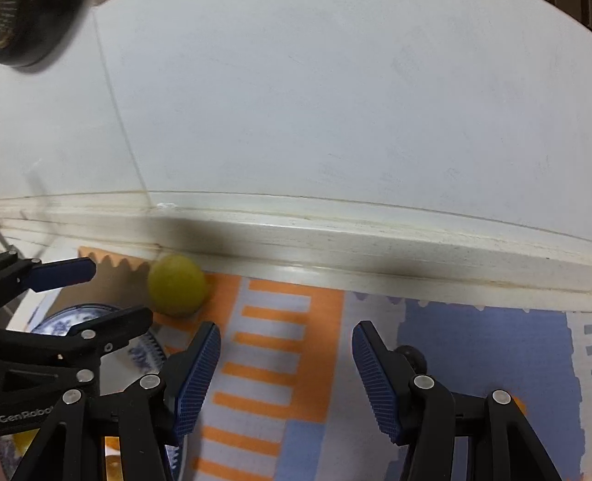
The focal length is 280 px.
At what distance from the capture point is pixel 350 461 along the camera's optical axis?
0.133m

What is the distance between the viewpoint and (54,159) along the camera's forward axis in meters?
0.230

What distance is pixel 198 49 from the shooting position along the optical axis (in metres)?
0.147

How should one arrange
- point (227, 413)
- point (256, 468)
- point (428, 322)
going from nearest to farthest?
point (256, 468) → point (227, 413) → point (428, 322)

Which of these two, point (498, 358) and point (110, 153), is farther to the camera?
point (110, 153)

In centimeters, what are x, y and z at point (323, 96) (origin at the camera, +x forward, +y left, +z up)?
(16.2, -1.8, 9.1)

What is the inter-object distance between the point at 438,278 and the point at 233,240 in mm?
186

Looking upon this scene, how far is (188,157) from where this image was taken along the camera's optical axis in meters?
0.210

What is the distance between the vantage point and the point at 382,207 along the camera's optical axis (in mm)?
213

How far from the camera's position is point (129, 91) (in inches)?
6.74

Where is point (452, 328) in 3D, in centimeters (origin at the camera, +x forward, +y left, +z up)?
(19.2, -12.5, -6.8)

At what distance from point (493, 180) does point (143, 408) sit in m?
0.239

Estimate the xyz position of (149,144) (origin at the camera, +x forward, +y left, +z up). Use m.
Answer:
(0.206, 0.122, 0.082)

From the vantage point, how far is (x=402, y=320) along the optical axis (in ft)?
0.661

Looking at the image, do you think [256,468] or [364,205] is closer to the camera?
[256,468]

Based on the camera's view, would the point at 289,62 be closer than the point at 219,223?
Yes

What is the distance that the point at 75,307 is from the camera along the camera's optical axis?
0.203 meters

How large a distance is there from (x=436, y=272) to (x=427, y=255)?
0.078ft

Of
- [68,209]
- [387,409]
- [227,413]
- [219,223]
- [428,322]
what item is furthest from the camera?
[68,209]

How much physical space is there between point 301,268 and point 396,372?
16.7 cm

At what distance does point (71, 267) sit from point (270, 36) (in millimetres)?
198

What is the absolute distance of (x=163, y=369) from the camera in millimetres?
79

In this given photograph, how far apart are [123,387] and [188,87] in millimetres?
224
